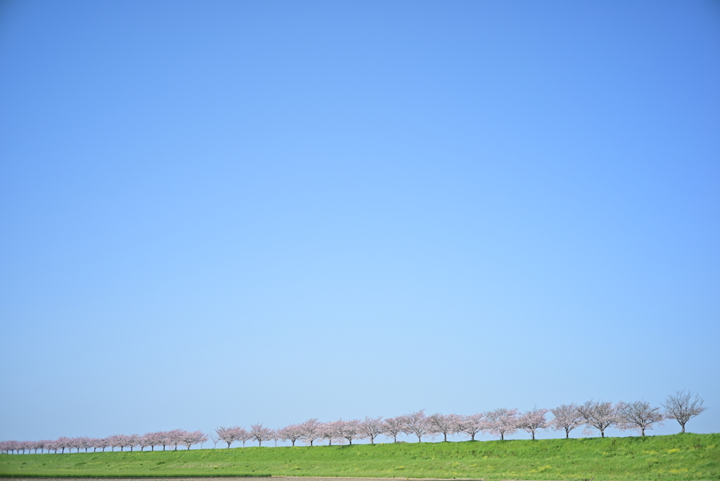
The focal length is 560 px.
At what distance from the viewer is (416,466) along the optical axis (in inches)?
2359

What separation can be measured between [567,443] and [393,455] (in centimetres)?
2196

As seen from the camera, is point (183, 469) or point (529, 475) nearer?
point (529, 475)

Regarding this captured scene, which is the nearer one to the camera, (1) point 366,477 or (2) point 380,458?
(1) point 366,477

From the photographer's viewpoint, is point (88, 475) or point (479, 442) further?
point (479, 442)

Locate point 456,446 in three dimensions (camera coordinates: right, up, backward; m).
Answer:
(12.72, -27.16, -73.88)

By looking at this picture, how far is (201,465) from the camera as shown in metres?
73.7

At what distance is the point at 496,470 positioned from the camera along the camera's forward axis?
5356 cm

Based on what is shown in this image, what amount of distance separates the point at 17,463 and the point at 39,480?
2644cm

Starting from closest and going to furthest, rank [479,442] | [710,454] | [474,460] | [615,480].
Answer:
[615,480], [710,454], [474,460], [479,442]

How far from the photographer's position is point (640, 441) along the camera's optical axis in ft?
200

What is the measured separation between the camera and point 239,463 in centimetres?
7400

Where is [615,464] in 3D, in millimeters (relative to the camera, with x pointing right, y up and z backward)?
(23679, -20747, -52000)

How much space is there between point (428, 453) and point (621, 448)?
76.4 ft

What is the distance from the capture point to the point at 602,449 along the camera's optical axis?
2404 inches

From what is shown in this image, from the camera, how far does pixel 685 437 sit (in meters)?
58.2

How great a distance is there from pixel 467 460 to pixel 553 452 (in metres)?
9.85

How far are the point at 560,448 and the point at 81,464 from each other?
2529 inches

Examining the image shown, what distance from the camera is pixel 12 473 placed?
170 feet

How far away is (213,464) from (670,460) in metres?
54.2

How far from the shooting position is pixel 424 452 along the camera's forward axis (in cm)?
7281

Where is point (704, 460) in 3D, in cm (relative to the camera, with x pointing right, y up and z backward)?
(3030, -1930, -4931)

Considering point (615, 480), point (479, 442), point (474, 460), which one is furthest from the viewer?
point (479, 442)
